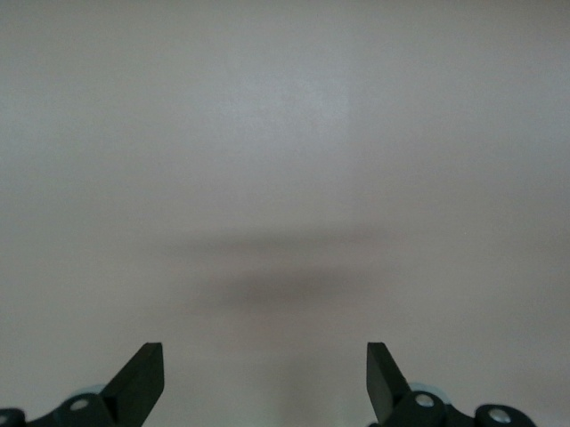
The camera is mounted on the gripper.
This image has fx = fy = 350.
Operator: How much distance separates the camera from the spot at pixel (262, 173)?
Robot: Roughly 57.8cm.
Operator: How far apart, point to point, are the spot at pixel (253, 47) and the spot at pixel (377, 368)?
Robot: That's roughly 53.4cm.
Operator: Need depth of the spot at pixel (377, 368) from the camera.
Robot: 13.2cm, roughly.
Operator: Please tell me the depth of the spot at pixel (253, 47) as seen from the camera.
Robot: 54.4cm, roughly.
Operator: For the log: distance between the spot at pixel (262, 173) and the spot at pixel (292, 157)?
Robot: Around 5.6cm.
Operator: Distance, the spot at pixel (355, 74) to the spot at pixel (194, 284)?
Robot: My estimate is 44.7cm.
